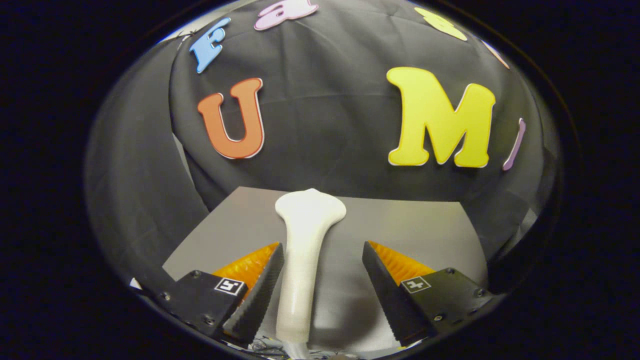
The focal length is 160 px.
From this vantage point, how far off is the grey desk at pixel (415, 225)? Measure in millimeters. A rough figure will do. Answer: 243 millimeters
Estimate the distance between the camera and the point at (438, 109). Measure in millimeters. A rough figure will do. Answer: 309 millimeters
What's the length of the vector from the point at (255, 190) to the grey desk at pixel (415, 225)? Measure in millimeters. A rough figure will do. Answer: 358 millimeters
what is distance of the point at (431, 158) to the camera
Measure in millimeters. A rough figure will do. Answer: 416 millimeters
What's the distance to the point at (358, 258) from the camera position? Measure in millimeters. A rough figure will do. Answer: 199 millimeters
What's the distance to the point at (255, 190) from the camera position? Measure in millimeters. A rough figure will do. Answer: 380 millimeters
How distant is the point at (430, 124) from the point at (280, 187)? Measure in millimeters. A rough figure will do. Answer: 526 millimeters
